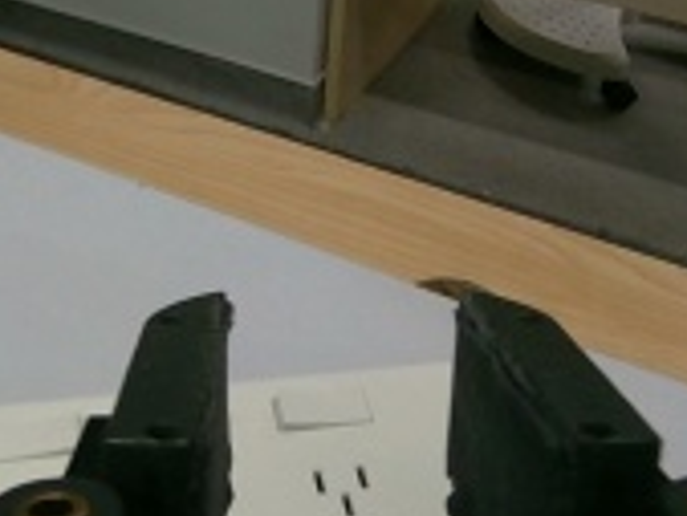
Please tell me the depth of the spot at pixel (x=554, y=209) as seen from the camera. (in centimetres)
around 151.0 centimetres
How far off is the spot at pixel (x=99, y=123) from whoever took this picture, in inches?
around 18.7 inches
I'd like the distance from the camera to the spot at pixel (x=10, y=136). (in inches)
around 18.0 inches
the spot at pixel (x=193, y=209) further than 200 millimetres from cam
yes
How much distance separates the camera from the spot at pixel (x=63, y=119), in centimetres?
around 47.4 centimetres
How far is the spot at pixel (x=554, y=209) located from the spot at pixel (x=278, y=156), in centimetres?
around 111.5 centimetres
